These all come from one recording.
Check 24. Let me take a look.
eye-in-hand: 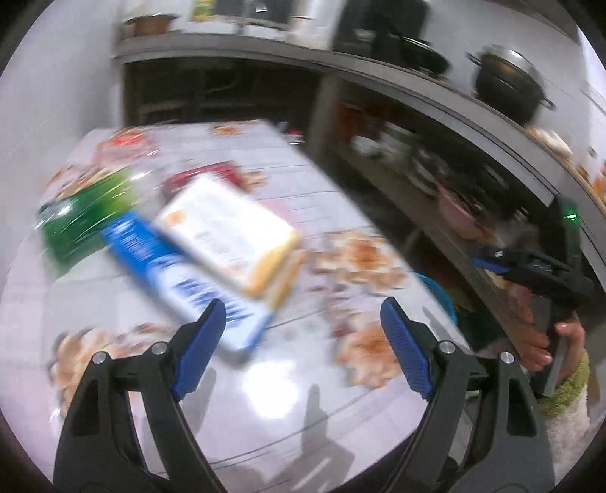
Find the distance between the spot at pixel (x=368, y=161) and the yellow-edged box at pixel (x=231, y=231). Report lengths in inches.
33.6 inches
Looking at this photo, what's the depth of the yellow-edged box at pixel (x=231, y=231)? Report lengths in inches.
7.6 inches
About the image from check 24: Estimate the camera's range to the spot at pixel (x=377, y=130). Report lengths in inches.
42.7 inches
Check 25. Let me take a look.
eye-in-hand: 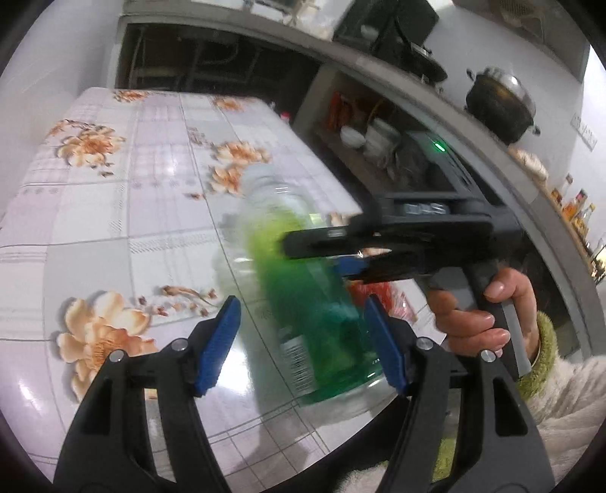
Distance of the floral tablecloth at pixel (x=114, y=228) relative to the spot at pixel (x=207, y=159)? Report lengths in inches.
7.3 inches
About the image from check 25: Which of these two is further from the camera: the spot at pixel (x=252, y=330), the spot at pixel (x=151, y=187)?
the spot at pixel (x=151, y=187)
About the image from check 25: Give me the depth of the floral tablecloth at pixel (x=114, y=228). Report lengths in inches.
7.1 inches
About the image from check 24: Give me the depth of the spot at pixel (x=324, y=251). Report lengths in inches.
11.6 inches
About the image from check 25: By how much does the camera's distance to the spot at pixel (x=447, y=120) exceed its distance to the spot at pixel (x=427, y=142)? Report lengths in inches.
13.7 inches
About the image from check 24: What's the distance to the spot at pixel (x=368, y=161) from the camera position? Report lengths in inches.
35.9 inches
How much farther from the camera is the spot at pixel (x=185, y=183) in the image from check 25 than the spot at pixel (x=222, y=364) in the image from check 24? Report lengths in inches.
4.1 inches
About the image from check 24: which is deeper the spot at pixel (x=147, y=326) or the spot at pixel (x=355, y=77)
the spot at pixel (x=355, y=77)
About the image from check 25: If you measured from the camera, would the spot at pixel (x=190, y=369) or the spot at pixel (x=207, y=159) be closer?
the spot at pixel (x=190, y=369)
